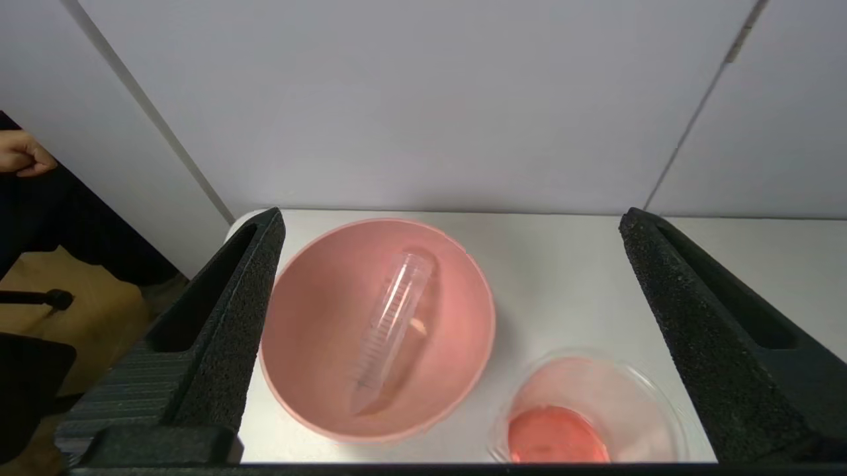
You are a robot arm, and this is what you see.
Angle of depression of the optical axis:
58 degrees
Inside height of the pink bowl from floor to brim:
2.6 in
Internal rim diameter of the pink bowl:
5.5 in
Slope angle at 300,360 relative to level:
68 degrees
